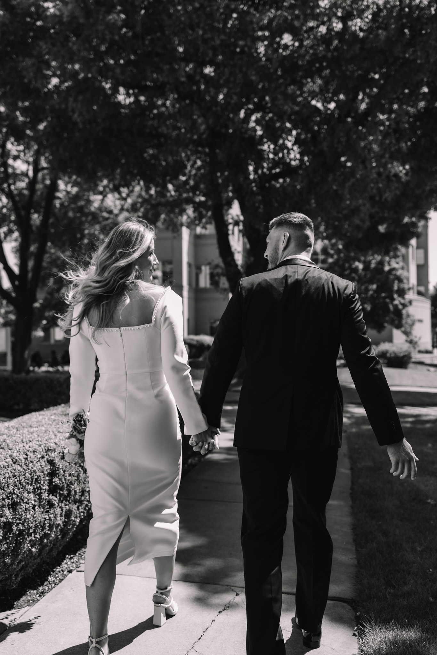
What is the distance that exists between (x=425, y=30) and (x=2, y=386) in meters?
11.0

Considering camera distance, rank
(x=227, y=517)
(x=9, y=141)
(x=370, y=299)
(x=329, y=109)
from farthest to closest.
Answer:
(x=370, y=299), (x=9, y=141), (x=329, y=109), (x=227, y=517)

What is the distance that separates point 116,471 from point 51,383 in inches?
355

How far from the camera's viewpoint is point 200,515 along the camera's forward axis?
4922 millimetres

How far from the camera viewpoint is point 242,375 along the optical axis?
52.7 ft

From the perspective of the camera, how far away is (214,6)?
9.48 metres

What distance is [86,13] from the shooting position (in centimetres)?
955

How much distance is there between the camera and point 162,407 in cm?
289

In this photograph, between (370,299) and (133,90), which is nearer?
(133,90)

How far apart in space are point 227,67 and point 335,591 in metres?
9.80

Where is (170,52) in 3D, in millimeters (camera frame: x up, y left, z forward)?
(5534, 965, 10562)

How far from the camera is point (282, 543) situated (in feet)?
8.61

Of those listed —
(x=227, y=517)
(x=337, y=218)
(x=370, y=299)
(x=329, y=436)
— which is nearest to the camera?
(x=329, y=436)

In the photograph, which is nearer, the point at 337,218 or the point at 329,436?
the point at 329,436

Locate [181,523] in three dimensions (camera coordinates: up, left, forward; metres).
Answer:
(-1.75, 0.33, 4.71)

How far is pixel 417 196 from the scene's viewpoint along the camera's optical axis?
44.8ft

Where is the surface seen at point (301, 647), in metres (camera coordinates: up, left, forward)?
(-1.70, -0.44, 2.79)

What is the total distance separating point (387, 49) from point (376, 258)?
1558 cm

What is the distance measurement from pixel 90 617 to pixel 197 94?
10.9 m

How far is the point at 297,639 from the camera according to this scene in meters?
2.86

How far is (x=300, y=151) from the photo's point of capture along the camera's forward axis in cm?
1212

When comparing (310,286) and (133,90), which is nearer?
(310,286)

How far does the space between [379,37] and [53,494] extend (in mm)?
9802
